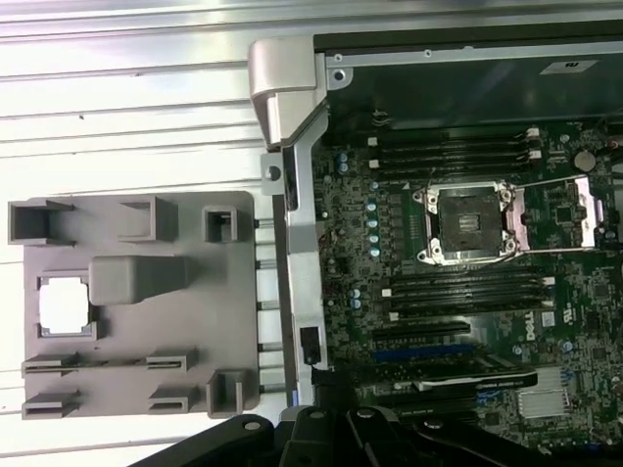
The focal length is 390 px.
What's the z-distance of the cpu near [66, 303] from the camera in inches?
Depth: 13.7 in.
Is the gap between the camera and the spot at [584, 89] smaller than 6.4 in? Answer yes or no.
no
the camera and the socket near [466, 223] more than 9.4 in apart? Answer yes or no.
yes
The spot at [498, 234] closer than 34 in to the lens? Answer yes or no.
yes
